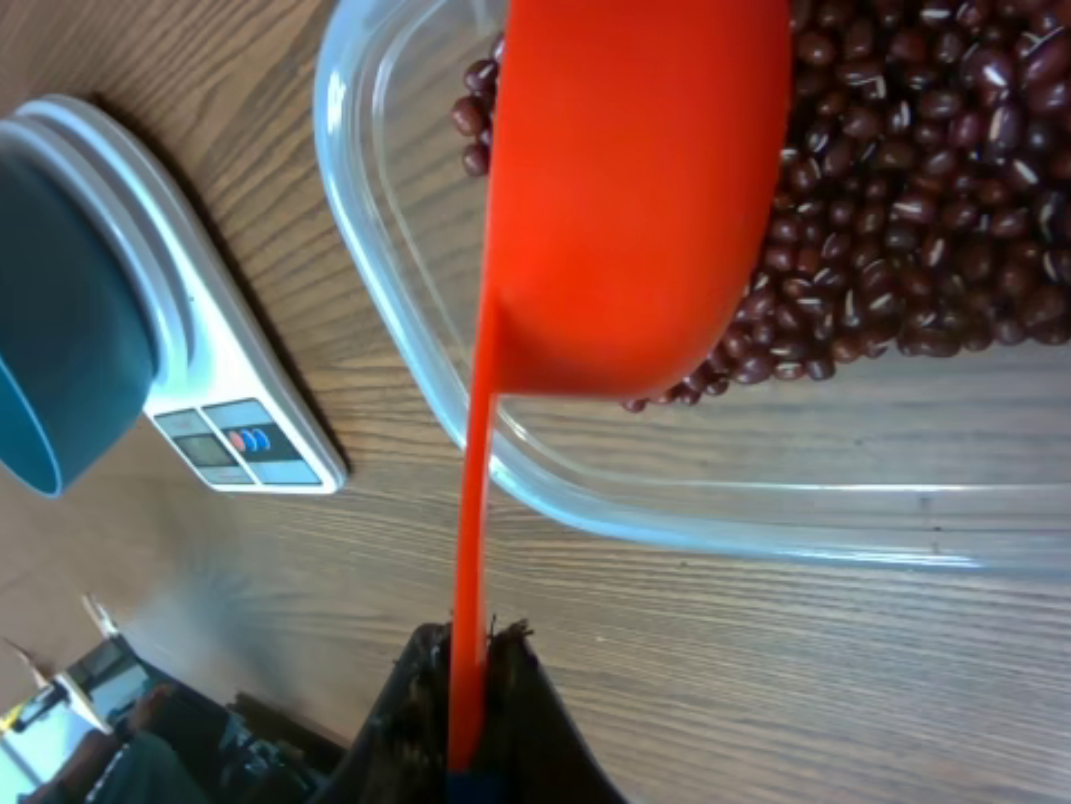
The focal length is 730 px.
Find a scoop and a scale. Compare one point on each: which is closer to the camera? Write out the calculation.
Scoop: pixel (643, 85), depth ~ 8.8 cm
Scale: pixel (228, 412), depth ~ 36.8 cm
Compare the depths: 8.8 < 36.8
Answer: scoop
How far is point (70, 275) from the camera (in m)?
0.284
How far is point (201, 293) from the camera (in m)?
0.318
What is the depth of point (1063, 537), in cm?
16.8
